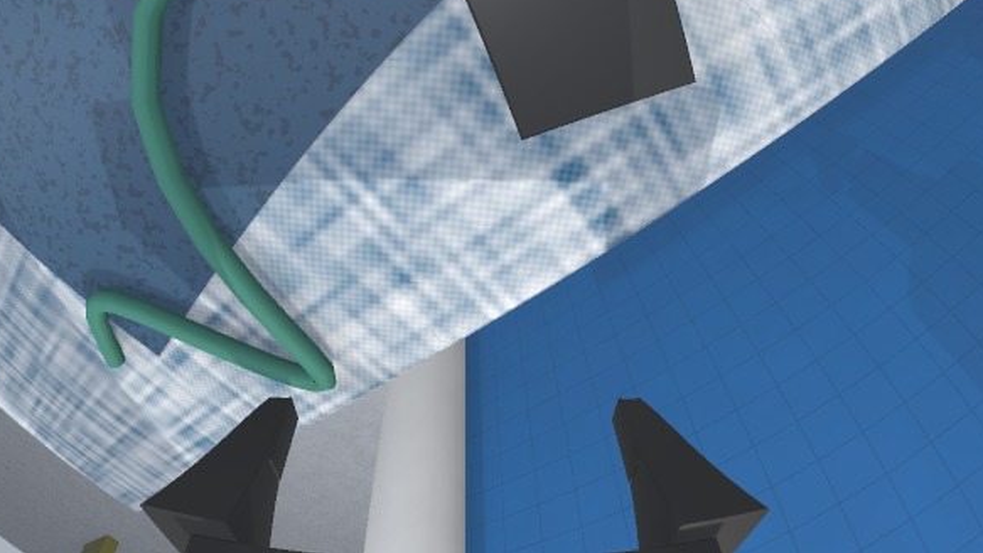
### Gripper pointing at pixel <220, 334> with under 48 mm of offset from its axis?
no

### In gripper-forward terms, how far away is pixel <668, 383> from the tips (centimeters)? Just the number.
17.9

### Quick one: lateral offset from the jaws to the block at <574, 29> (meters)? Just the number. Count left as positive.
-0.020

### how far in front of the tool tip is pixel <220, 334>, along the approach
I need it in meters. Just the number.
0.009

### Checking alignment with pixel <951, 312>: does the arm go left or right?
right

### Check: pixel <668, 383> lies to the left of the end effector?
no

